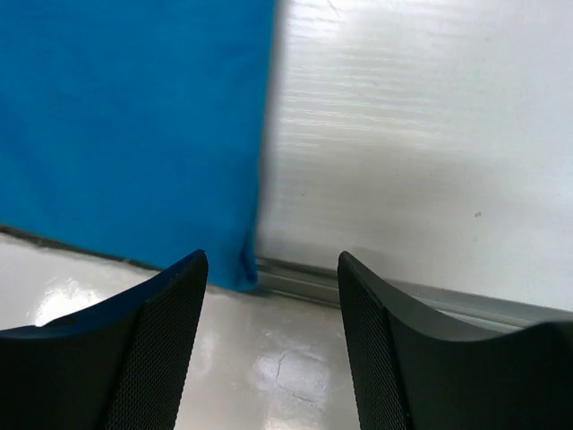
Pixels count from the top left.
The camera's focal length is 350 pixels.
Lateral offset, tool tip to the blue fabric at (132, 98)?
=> Left 6.2 cm
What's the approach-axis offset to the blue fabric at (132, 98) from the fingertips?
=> 5.5 cm
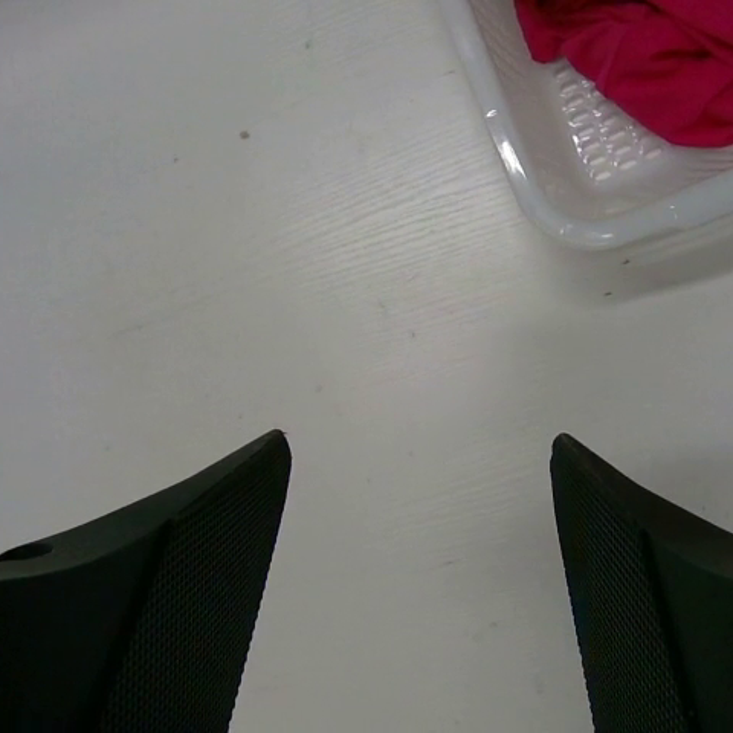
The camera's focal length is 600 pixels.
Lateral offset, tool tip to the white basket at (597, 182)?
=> Right 10.0 cm
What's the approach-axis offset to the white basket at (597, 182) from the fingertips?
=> 24.2 cm
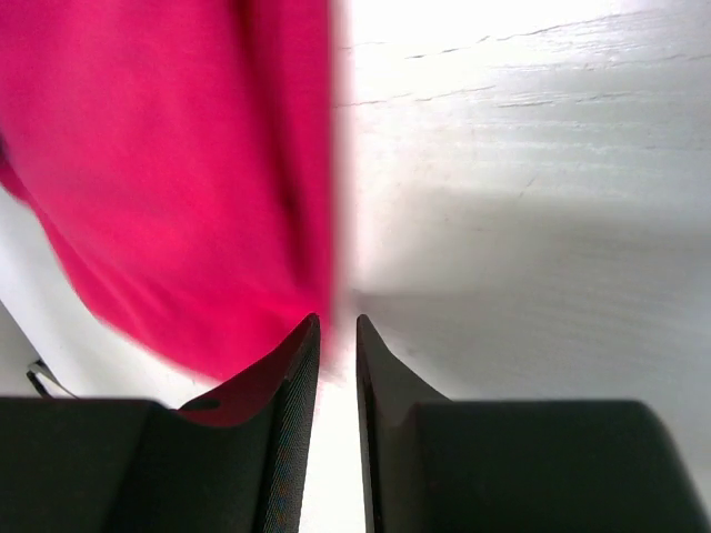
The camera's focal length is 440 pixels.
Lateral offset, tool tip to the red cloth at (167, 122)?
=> Left 6.3 cm
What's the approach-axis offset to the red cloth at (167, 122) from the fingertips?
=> 5.9 cm
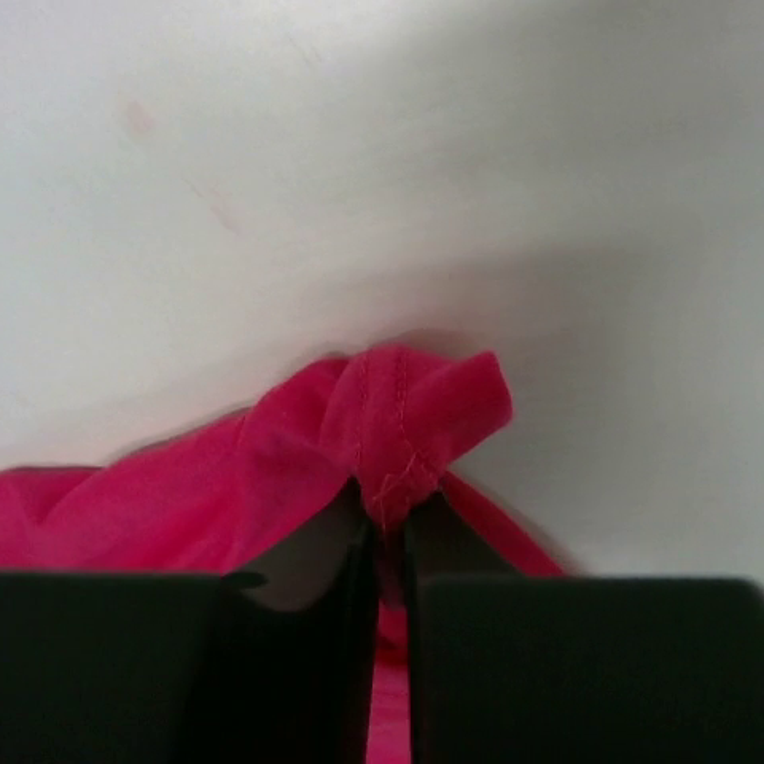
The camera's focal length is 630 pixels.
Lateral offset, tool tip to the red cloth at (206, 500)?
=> Left 4.6 cm
